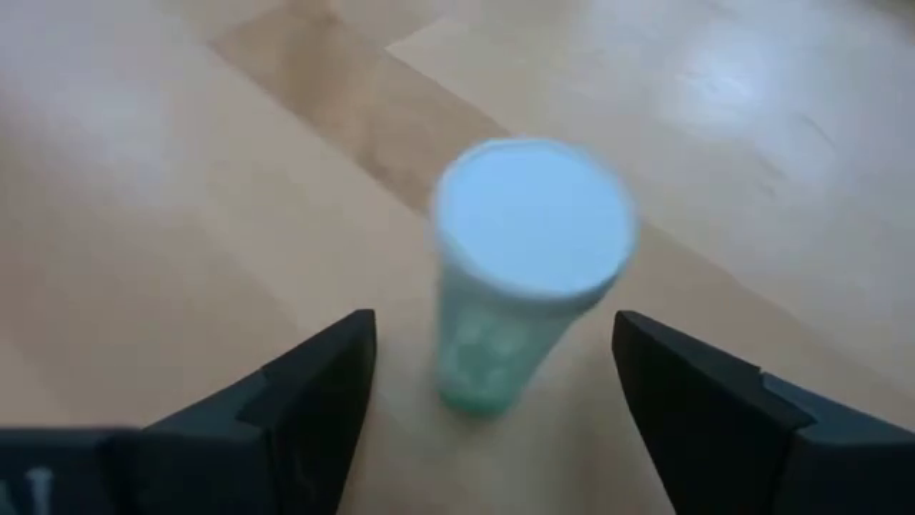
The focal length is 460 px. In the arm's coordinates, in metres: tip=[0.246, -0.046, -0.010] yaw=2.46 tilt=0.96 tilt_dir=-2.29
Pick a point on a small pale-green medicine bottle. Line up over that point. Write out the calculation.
Small pale-green medicine bottle: pixel (525, 272)
Spot straight below the gripper: (499, 334)
Offset right in the picture ~ -0.003 m
Offset up in the picture ~ -0.017 m, ignoring height (the point only appears above the landing spot because of the viewpoint)
Picture right, in the arm's axes = (cos(yaw), sin(yaw)) = (cos(2.46), sin(2.46)) = (-0.777, 0.630)
Picture up, in the arm's axes = (-sin(yaw), cos(yaw)) = (-0.630, -0.777)
Move = offset right * picture right + offset up * picture up = -0.003 * (-0.777, 0.630) + (-0.017) * (-0.630, -0.777) = (0.013, 0.011) m
Target = tip + move = (0.246, -0.046) + (0.013, 0.011) = (0.259, -0.035) m
Length of the move = sqrt(0.013**2 + 0.011**2) = 0.017 m
Lined up before the move (within 0.02 m)? 0.017 < 0.02, so yes
